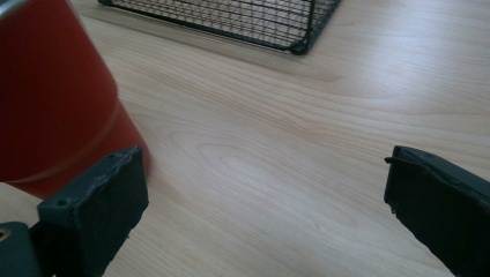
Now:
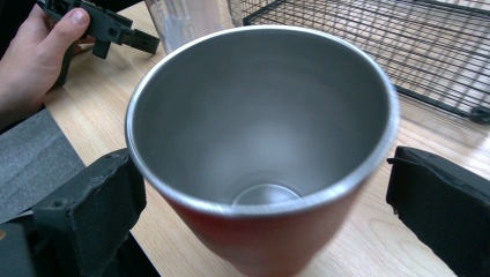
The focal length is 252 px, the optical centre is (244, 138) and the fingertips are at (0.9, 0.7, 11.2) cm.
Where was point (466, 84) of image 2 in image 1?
[279, 22]
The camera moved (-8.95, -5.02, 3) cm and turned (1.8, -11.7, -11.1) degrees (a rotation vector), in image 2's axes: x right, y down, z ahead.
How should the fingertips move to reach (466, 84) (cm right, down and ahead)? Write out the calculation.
In image 1: (279, 22)
Lens distortion: small
With the camera's turn undone = (279, 22) rotated by (-1.8, 11.7, 11.1) degrees = (355, 39)
Disparity in x = 355 - 466 = -111 px
Pixels from centre = 355 - 244 = 111 px
Depth = (focal length × move right - pixels from centre × move ahead) / disparity = (252 × (-8.95) - 111 × 3) / (-111) = (-2255.4 - 333) / (-111) = -2588.4 / (-111) = 23.3 cm
Right of the camera ≈ 20.7 cm
Down from the camera ≈ -5.0 cm
Offset = (right, down, depth) - fingertips = (20.7, -5.0, 23.3) - (0.9, 0.7, 11.2) = (19.8, -5.7, 12.1) cm
Between the fingers? no
